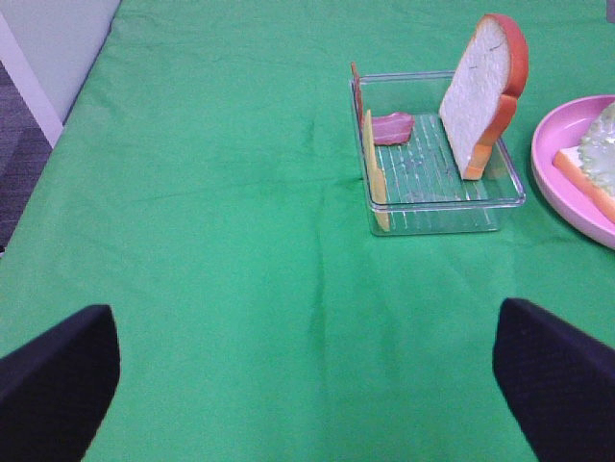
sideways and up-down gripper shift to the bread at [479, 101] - right by 16.7 centimeters; up by 0.9 centimeters
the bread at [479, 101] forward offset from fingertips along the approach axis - 34.9 centimeters
